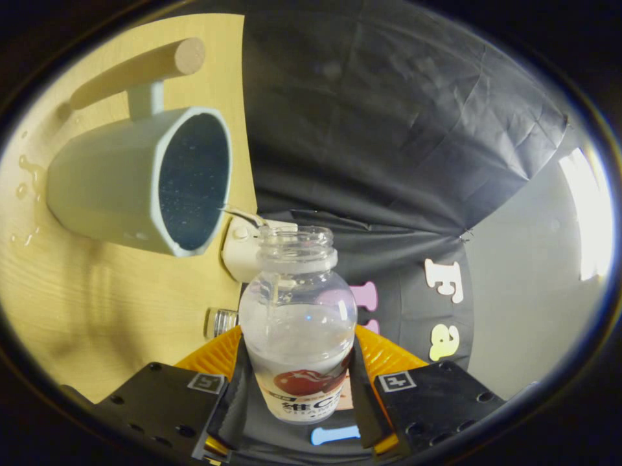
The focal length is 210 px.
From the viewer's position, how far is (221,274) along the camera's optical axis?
488mm

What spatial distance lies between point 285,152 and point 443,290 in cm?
119.0

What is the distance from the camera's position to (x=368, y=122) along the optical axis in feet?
2.205

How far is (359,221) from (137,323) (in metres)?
1.140

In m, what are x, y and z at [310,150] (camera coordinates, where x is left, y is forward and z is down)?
(0.001, 0.808, -0.387)

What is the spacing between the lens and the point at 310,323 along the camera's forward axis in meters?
0.090

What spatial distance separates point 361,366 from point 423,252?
1.273 metres

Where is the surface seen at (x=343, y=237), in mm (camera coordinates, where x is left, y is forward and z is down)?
(-173, 1116, 25)

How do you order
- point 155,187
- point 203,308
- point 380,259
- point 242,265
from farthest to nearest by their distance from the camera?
point 380,259
point 242,265
point 203,308
point 155,187

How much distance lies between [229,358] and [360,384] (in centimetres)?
6.8

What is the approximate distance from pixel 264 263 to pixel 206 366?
0.069 meters

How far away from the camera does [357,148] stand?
787 mm

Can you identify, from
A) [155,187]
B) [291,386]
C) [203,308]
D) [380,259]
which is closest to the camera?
[155,187]

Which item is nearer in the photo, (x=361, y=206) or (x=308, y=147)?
(x=308, y=147)

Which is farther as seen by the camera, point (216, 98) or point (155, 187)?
point (216, 98)

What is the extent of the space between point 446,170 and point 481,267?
93.4 cm

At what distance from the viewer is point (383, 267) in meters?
1.048

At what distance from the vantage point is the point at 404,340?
2.682 feet

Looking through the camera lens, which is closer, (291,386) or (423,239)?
(291,386)

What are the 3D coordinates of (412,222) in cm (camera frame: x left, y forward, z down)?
(-61.0, 117.8, -7.4)

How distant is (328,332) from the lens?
0.295 feet

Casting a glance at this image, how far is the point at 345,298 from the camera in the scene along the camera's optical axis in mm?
102

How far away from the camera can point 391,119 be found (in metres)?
0.644
